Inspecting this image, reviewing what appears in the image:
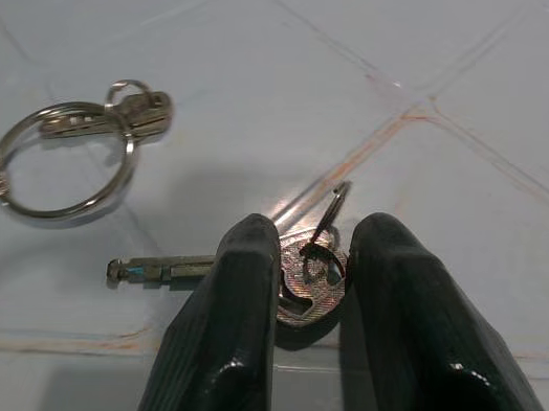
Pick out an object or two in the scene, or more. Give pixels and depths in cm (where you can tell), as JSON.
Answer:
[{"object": "ring", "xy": [63, 155]}, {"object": "key", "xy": [311, 278], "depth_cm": 10.5}]

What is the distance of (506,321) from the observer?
4.03 inches

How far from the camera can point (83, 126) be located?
13.6 cm

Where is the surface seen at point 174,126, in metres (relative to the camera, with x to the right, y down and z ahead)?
(-0.033, -0.026, 0.140)

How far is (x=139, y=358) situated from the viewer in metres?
0.099

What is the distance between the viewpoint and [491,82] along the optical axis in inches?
6.34

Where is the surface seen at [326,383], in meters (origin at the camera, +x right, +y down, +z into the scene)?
(0.011, 0.039, 0.093)

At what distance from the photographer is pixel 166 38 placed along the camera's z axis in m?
0.173

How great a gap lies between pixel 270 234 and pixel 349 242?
2.4cm

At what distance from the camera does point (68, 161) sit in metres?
0.130

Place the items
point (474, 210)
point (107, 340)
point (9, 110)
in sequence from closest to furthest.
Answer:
1. point (107, 340)
2. point (474, 210)
3. point (9, 110)

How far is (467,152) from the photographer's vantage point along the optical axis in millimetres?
137

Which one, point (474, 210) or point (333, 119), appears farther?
point (333, 119)

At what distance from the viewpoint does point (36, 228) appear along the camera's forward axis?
0.115m

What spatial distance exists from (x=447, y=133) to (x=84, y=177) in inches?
4.58

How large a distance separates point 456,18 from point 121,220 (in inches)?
6.65

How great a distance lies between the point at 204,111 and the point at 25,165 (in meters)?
0.057
